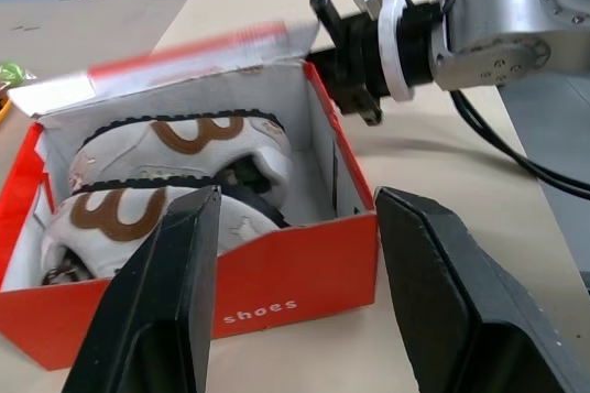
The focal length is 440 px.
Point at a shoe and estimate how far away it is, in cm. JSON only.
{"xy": [239, 146], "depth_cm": 27.5}
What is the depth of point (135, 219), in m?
0.231
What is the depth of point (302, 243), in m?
0.199
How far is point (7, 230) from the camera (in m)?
0.232
